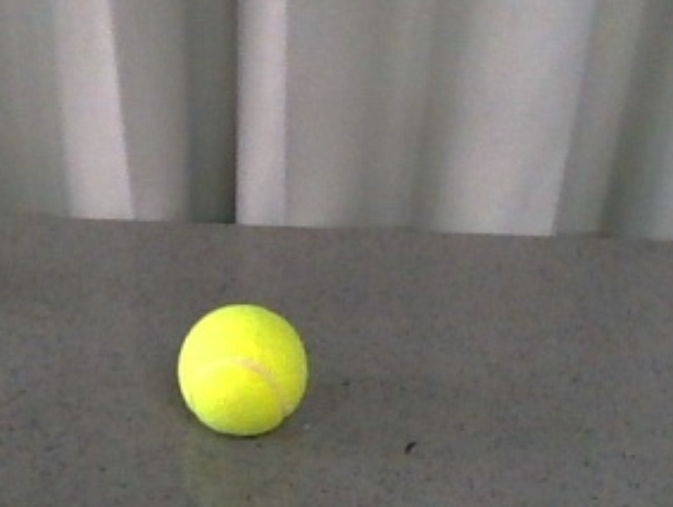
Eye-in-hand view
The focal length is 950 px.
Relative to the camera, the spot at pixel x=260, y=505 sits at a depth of 46.3 centimeters.
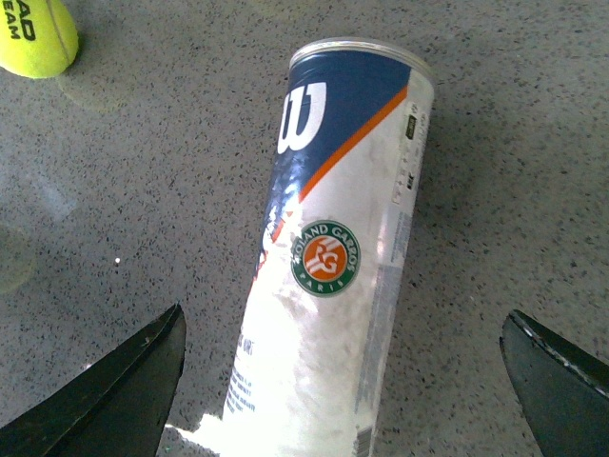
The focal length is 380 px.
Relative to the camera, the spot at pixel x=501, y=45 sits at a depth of 21.5 centimeters.
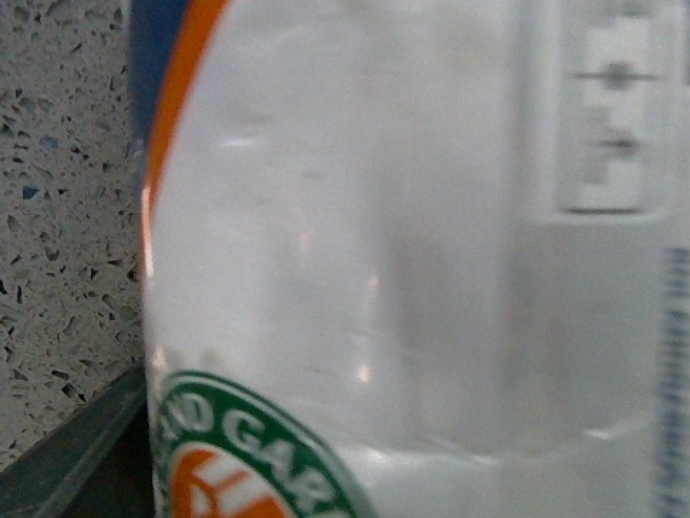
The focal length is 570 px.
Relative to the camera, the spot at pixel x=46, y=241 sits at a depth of 10.0 centimeters.
